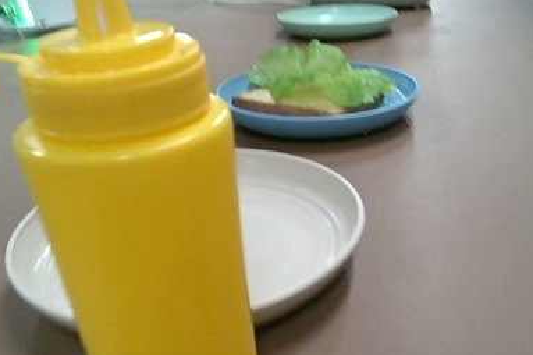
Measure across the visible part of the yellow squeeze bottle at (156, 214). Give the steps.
Physical size ≈ 4.7 cm
Endpoints: (55, 256), (236, 182)
Size in the image = sqrt((236 - 55)^2 + (256 - 182)^2) = 196 px
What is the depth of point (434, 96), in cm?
56.1
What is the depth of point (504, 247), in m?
0.317
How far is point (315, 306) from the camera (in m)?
0.278
